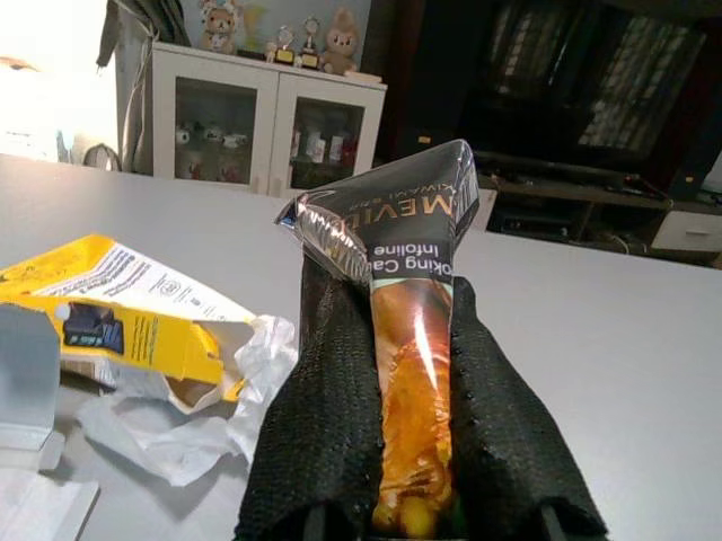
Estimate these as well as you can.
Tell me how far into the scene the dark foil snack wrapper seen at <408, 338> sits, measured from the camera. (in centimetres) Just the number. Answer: 6.8
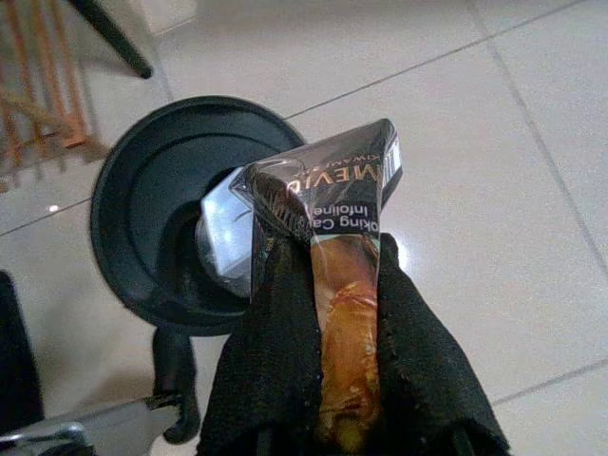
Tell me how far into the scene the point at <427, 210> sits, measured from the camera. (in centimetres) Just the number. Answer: 61.8
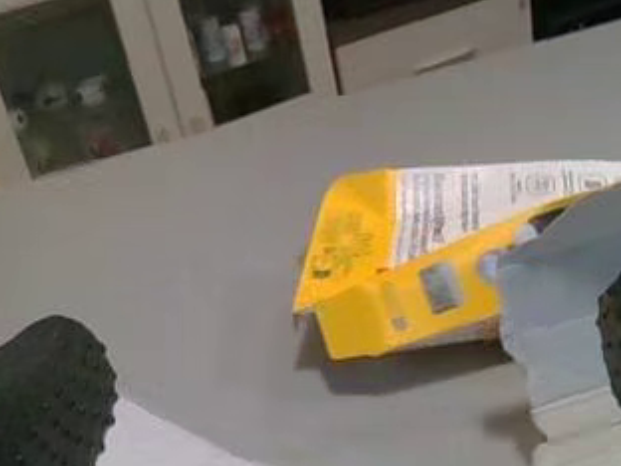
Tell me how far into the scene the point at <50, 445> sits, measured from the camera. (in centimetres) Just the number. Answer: 8.0
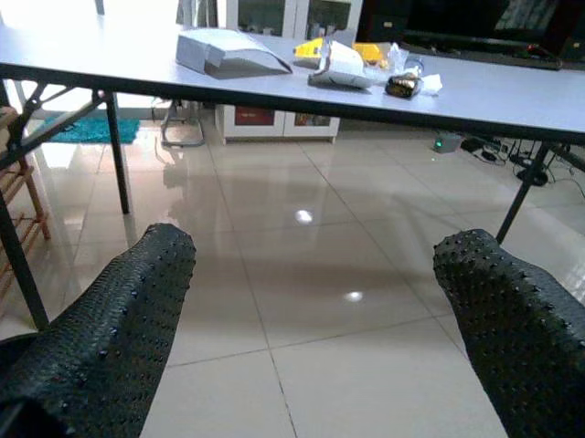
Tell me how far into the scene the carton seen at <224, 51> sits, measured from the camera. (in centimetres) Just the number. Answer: 60.0
